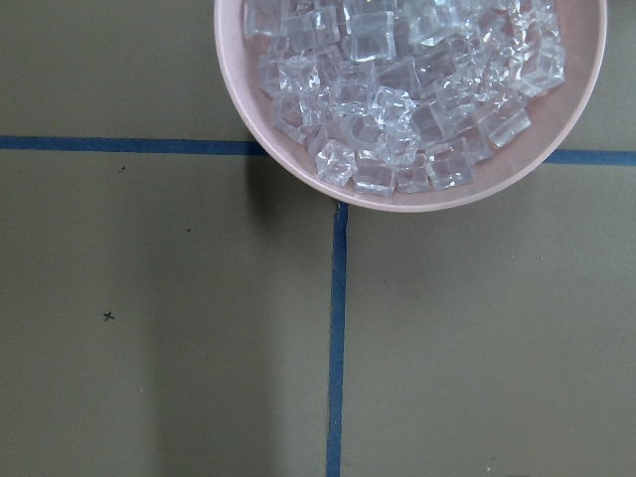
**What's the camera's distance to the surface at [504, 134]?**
Approx. 10.8 in.

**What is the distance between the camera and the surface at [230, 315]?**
Approx. 13.2 in.

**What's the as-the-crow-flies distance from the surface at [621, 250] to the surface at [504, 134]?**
Approx. 5.6 in.

